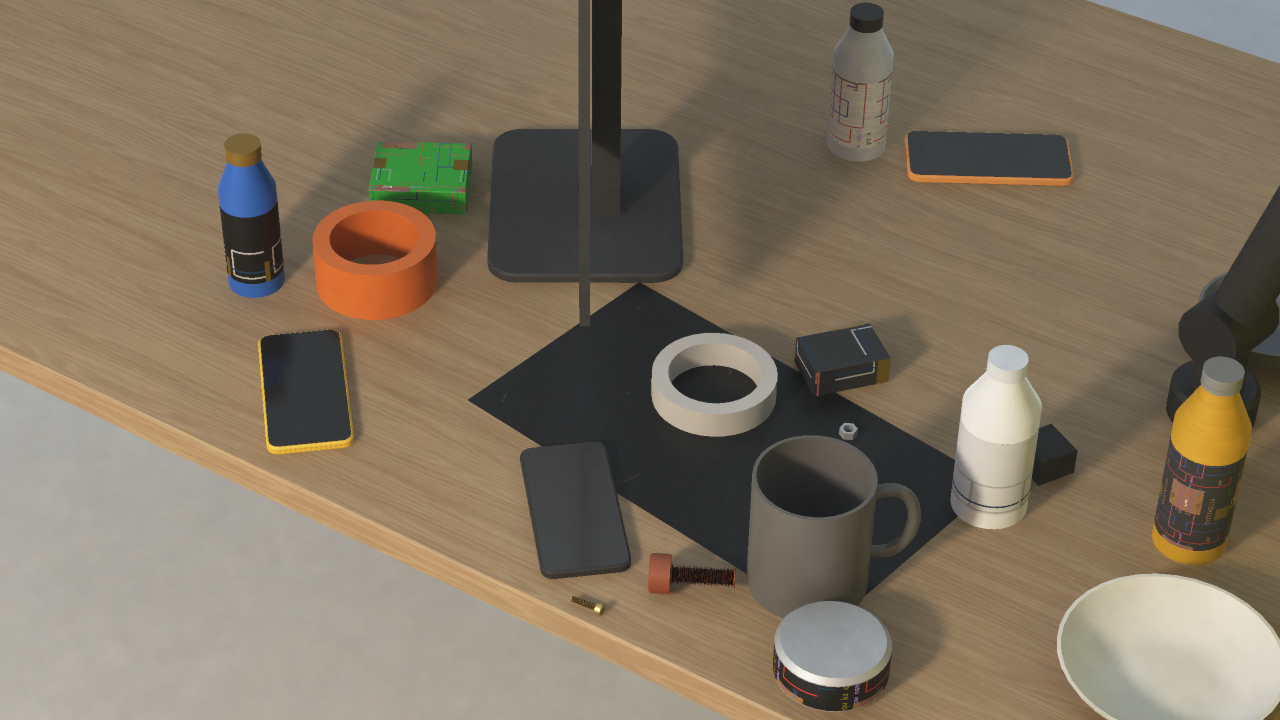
depth gap the bottle at pixel <861, 87> vs the phone at pixel <574, 510> ... 0.3 meters
the mug at pixel <817, 546> distance from viewpoint ... 1.9 meters
estimated depth of point <283, 420> ... 2.1 meters
